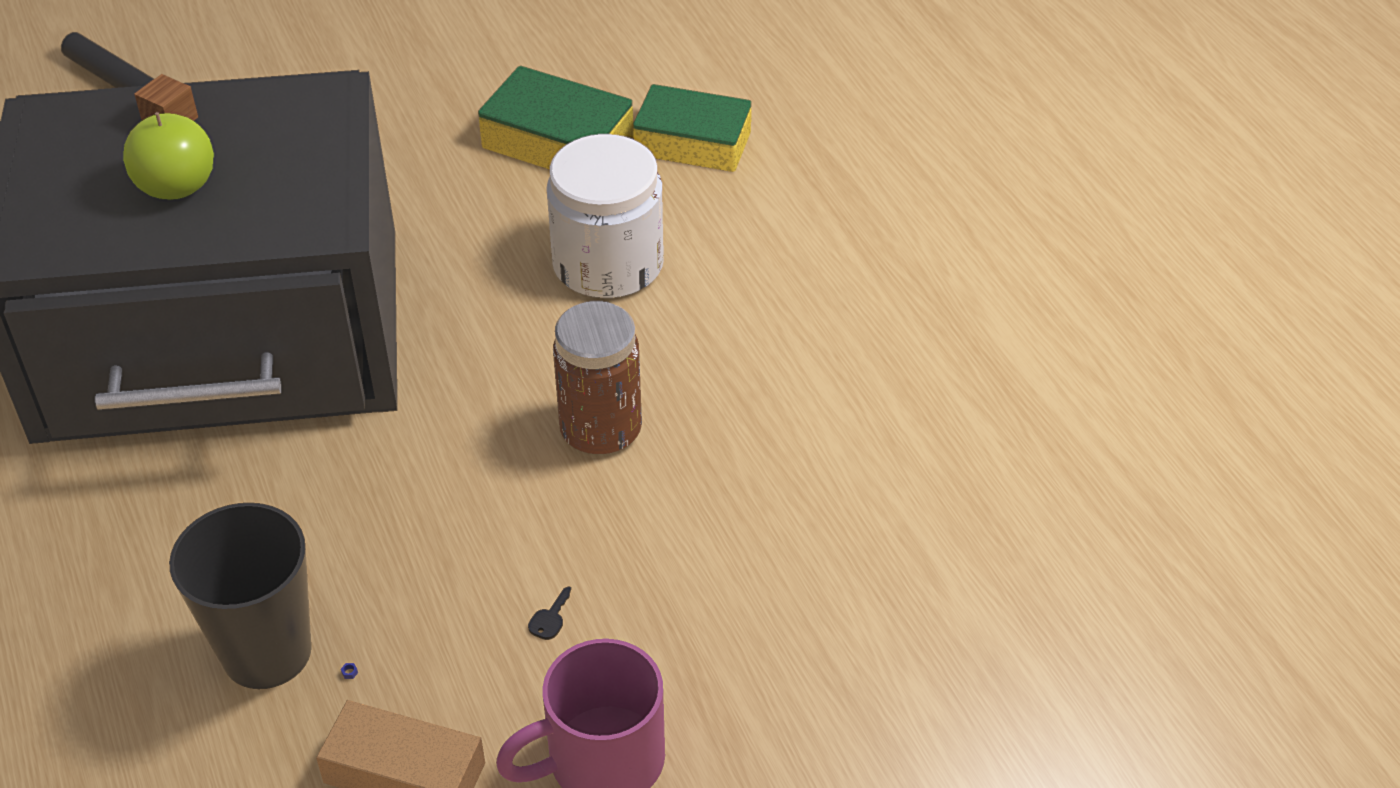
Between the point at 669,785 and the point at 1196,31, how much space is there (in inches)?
36.49

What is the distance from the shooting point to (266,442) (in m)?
1.368

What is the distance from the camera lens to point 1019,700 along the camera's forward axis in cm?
121.2

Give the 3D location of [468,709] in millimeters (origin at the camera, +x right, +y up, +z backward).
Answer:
(-151, -206, -1208)

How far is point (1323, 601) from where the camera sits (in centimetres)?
126.6

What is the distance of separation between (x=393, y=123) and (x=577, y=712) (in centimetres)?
64.1

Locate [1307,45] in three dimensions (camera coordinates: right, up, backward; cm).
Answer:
(55.6, 31.9, -169.5)

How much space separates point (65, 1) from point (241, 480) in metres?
0.649

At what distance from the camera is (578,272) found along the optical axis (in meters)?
1.450

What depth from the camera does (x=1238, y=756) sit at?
118.3cm

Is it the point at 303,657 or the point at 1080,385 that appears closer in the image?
the point at 303,657

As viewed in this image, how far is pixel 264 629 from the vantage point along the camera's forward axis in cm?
116.2

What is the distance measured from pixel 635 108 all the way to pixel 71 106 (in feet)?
1.593

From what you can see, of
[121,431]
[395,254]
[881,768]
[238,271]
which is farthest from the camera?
[395,254]

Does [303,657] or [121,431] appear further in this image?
[121,431]

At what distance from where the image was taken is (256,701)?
3.980 feet

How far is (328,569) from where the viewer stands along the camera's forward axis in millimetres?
1287

